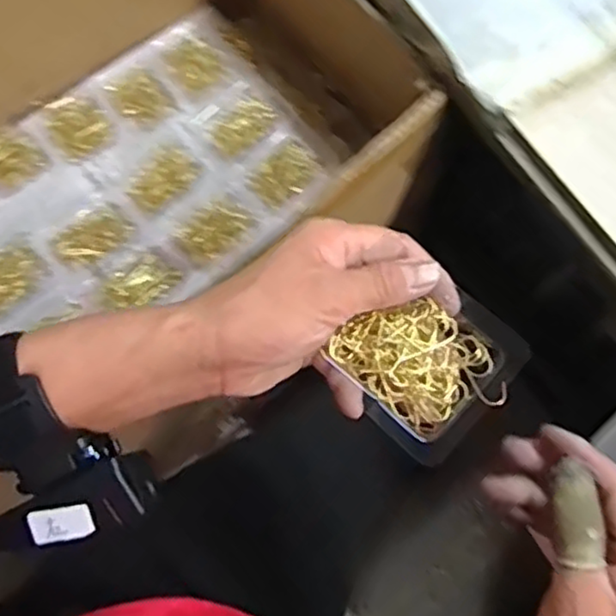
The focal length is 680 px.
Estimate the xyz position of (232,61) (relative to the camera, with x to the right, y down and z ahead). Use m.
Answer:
(-0.078, -0.254, 0.693)

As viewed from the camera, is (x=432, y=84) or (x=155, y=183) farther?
(x=155, y=183)

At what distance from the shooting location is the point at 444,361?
32.3cm

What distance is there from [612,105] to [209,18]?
0.44 meters

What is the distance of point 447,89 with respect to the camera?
480mm

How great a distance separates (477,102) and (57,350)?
318 millimetres

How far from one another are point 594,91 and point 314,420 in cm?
38.6

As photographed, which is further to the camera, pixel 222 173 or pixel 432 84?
pixel 222 173

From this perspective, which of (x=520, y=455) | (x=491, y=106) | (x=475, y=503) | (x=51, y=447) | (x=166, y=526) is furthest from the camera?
(x=475, y=503)

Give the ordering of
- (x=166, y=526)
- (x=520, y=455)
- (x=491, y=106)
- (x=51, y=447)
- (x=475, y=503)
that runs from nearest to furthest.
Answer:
(x=51, y=447)
(x=520, y=455)
(x=491, y=106)
(x=166, y=526)
(x=475, y=503)

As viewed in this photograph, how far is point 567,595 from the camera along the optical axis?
0.29 meters

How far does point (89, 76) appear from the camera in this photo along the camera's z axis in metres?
0.70

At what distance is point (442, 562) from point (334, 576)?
0.52 m

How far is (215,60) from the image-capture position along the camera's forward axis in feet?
2.27

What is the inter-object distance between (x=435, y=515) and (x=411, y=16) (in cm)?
82.9

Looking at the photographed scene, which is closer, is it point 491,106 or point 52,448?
point 52,448

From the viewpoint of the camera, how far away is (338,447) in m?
0.66

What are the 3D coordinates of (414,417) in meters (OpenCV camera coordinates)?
(0.051, 0.051, 0.323)

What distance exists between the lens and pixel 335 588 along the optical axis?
2.013ft

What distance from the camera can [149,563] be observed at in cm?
63.1

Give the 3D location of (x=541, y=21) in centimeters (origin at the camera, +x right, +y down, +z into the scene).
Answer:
(17.0, -20.8, 47.5)

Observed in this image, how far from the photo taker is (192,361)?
0.30 m

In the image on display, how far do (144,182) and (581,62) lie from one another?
400 millimetres
